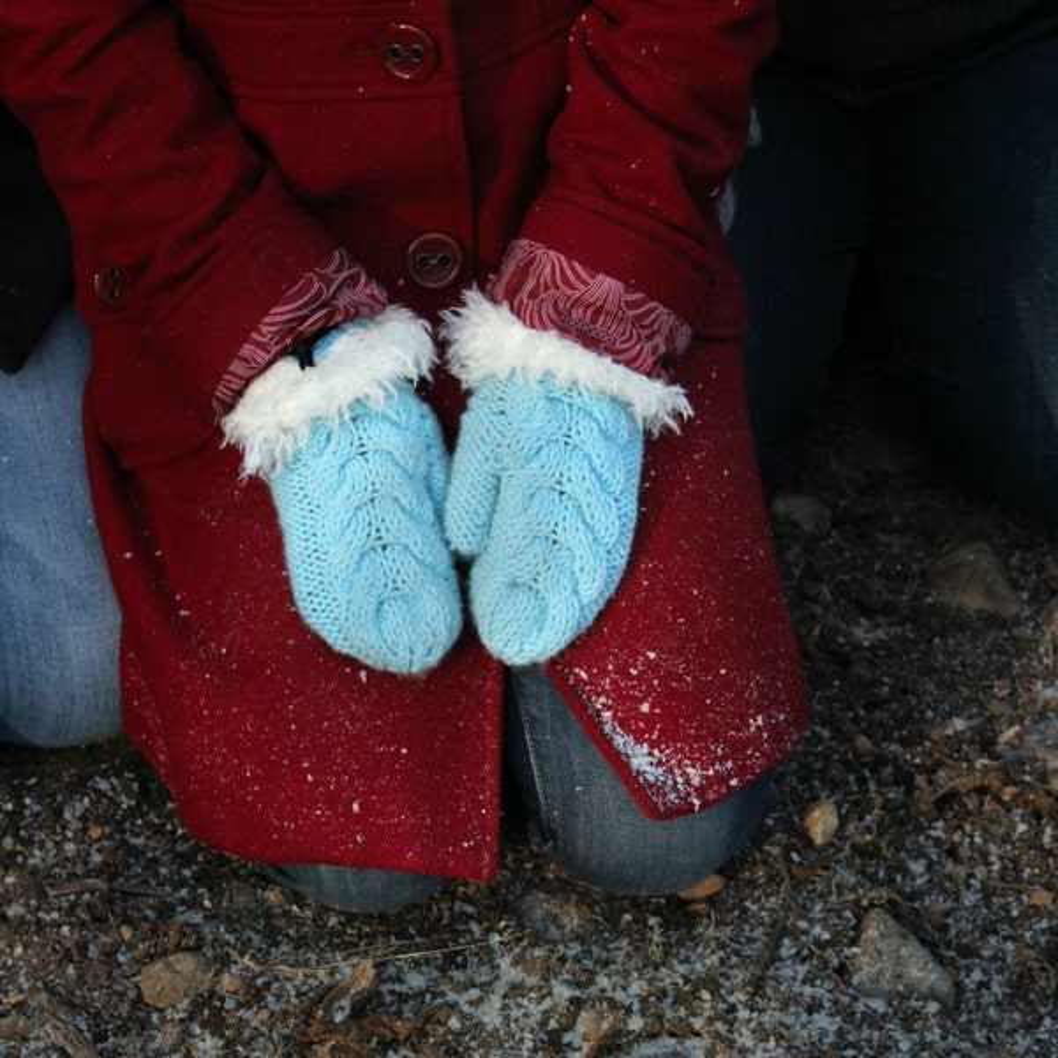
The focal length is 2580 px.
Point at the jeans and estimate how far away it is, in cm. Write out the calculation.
Position in the image: (568, 819)
Edges: (272, 868), (766, 797)
Apparent span = √((766 - 272)² + (868 - 797)²) = 499 px
Physical span ≈ 33.0 cm
Depth = focal length · physical span / apparent span = 2580 · 33.0 / 499 = 170.6 cm
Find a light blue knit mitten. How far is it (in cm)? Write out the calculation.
Position in the image: (364, 510)
Edges: (328, 337), (399, 672)
Apparent span = √((399 - 328)² + (672 - 337)²) = 342 px
Physical span ≈ 21.0 cm
Depth = focal length · physical span / apparent span = 2580 · 21.0 / 342 = 158.4 cm
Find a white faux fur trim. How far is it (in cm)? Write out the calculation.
Position in the image: (551, 357)
Edges: (443, 323), (692, 413)
Apparent span = √((692 - 443)² + (413 - 323)²) = 265 px
Physical span ≈ 16.5 cm
Depth = focal length · physical span / apparent span = 2580 · 16.5 / 265 = 160.6 cm
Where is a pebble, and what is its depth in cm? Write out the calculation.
Position in the image: (898, 965)
Edges: (861, 935), (951, 1007)
Apparent span = √((951 - 861)² + (1007 - 935)²) = 115 px
Physical span ≈ 7.6 cm
Depth = focal length · physical span / apparent span = 2580 · 7.6 / 115 = 170.5 cm
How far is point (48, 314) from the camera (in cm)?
178.0
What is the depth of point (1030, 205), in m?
2.027
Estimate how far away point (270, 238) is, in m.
1.589
